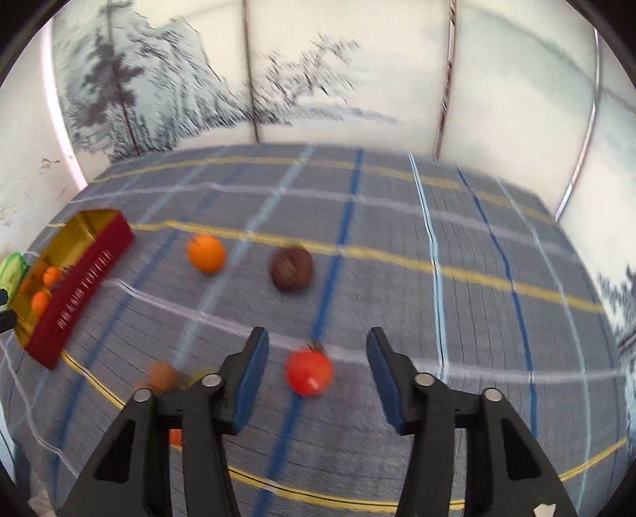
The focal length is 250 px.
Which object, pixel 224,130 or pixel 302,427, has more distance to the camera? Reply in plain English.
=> Pixel 224,130, it's more distant.
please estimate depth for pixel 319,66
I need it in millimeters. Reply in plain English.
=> The depth is 435 mm.
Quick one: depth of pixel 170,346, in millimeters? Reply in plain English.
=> Approximately 178 mm.
